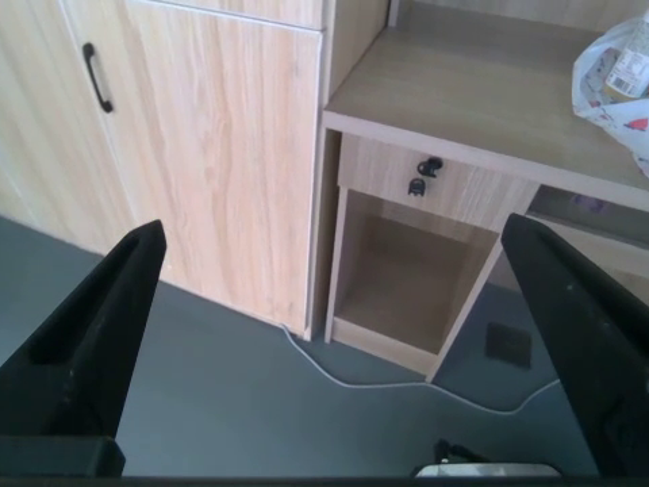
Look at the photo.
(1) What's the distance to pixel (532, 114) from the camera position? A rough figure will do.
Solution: Approx. 65 centimeters
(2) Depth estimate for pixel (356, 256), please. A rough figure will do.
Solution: Approx. 103 centimeters
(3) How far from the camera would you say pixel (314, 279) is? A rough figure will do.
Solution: Approx. 91 centimeters
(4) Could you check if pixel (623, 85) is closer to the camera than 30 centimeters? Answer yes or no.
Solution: No
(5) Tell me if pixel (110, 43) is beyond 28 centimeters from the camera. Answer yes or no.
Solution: Yes
